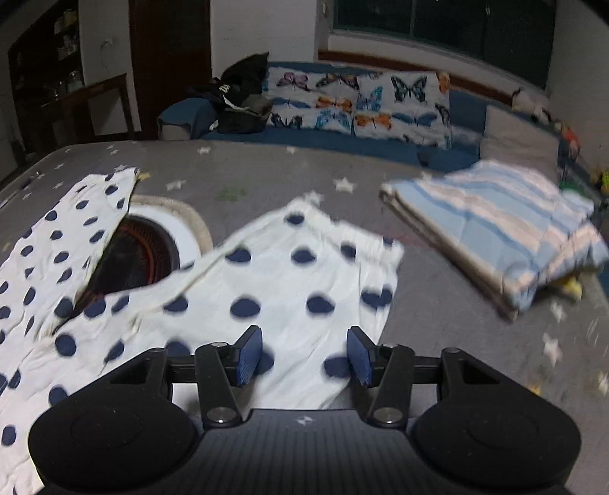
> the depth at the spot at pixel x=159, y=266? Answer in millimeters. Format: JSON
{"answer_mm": 222}
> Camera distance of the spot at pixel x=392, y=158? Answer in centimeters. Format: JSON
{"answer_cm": 122.8}
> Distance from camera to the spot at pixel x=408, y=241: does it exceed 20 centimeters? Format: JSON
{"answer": true}
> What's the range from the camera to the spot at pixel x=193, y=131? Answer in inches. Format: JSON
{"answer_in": 47.6}
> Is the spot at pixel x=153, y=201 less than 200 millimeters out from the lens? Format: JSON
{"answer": false}
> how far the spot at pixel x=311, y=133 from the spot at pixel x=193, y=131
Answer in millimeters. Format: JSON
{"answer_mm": 612}
